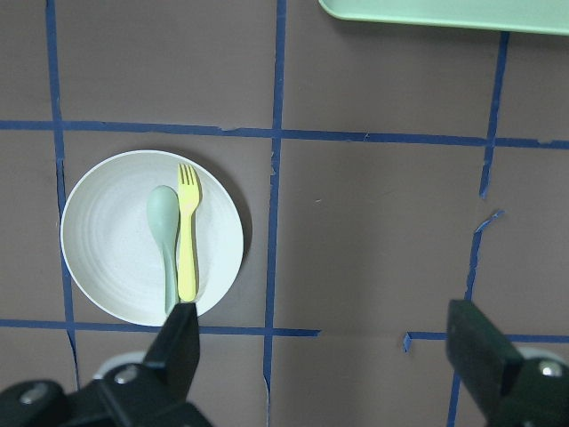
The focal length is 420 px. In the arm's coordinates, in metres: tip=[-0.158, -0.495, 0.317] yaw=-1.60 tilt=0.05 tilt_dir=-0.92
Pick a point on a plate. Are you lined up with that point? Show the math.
Plate: at (108, 241)
Spot straight below the gripper: (297, 197)
Offset right in the image ≈ -0.217 m
Offset up in the image ≈ -0.047 m
Image right, in the arm's axes = (cos(yaw), sin(yaw)) = (cos(-1.60), sin(-1.60)) = (-0.029, -1.000)
Image up, in the arm's axes = (-sin(yaw), cos(yaw)) = (1.000, -0.029)
Move = offset right · image right + offset up · image up = -0.217 · (-0.029, -1.000) + (-0.047) · (1.000, -0.029) = (-0.041, 0.218) m
Goal = tip + move = (-0.158, -0.495) + (-0.041, 0.218) = (-0.199, -0.277) m
Distance to move = √((-0.041)² + 0.218²) = 0.222 m
Lined up (within 0.02 m)? 0.222 ≥ 0.02, so no
